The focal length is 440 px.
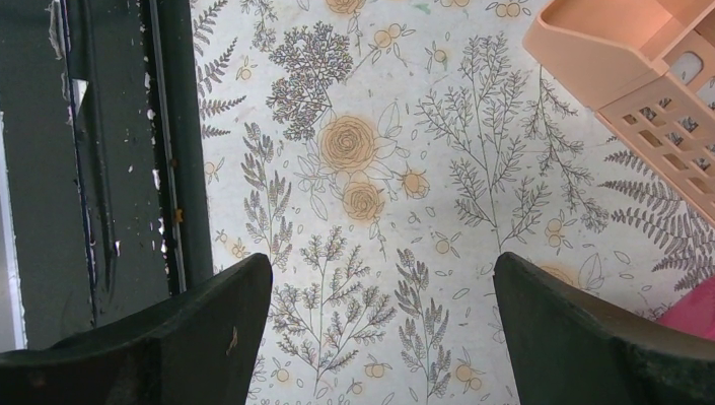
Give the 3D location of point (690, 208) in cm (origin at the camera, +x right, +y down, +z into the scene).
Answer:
(22.1, 0.4, 27.6)

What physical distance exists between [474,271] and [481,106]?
114mm

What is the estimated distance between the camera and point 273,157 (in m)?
0.320

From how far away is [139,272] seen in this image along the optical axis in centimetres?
33.4

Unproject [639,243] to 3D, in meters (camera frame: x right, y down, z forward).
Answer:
(0.189, 0.027, 0.281)

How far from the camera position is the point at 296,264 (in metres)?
0.317

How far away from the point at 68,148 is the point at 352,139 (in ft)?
0.706

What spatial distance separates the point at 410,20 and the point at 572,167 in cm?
15.1

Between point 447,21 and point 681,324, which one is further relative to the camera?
point 447,21

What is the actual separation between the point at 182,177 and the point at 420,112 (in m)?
0.181

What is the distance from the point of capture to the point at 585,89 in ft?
0.880

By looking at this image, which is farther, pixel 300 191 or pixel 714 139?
pixel 300 191

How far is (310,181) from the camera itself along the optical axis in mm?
316

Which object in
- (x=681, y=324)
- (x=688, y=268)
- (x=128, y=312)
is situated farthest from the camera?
(x=128, y=312)

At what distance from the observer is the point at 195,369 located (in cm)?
9.2

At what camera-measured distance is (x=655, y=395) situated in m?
0.058

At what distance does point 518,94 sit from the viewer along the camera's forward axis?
29.4 centimetres

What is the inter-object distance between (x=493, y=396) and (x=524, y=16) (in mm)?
262

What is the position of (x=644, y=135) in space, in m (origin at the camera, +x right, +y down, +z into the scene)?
(0.180, -0.042, 0.263)

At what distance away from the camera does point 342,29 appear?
313 mm

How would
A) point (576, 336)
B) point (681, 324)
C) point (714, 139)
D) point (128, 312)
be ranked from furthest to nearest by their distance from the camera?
point (128, 312), point (681, 324), point (714, 139), point (576, 336)

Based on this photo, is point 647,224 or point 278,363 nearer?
point 647,224

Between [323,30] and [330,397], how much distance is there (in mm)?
261
